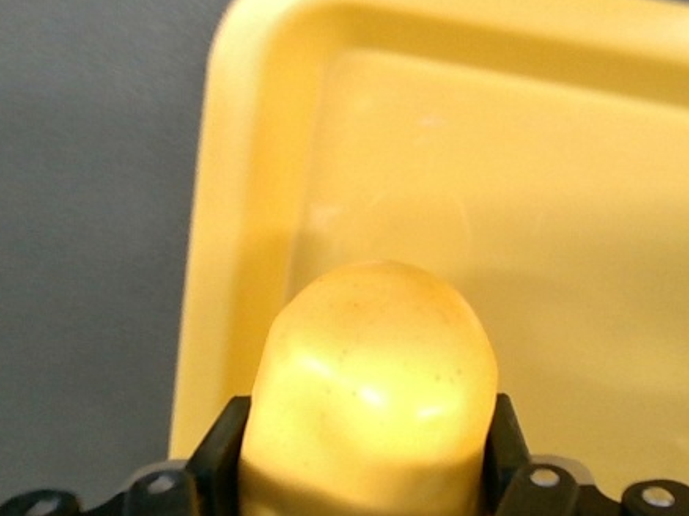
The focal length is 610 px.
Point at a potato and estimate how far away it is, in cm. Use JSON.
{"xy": [368, 395], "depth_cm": 12.6}
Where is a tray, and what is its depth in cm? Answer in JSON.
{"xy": [611, 232], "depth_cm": 19.4}
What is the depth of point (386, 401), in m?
0.126
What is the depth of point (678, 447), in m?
0.207
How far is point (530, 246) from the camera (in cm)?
19.6
